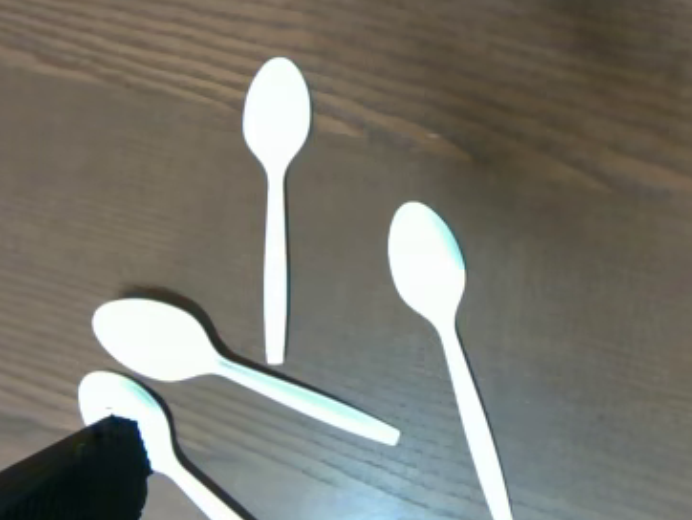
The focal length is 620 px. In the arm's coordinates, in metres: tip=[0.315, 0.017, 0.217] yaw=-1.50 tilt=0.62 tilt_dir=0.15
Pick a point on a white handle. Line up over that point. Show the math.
White handle: pixel (473, 415)
Going straight down, the gripper lands at: (450, 371)
Error right in the image ≈ 0.011 m
Error up in the image ≈ -0.022 m
Image right, in the arm's axes = (cos(yaw), sin(yaw)) = (cos(-1.50), sin(-1.50)) = (0.071, -0.997)
Image up, in the arm's axes = (-sin(yaw), cos(yaw)) = (0.997, 0.071)
Move = error right × image right + error up × image up = 0.011 × (0.071, -0.997) + (-0.022) × (0.997, 0.071) = (-0.021, -0.013) m
Target = tip + move = (0.315, 0.017) + (-0.021, -0.013) = (0.294, 0.004) m
Distance to move = √((-0.021)² + (-0.013)²) = 0.025 m
Lined up to begin with (within 0.02 m)? 0.025 ≥ 0.02, so no
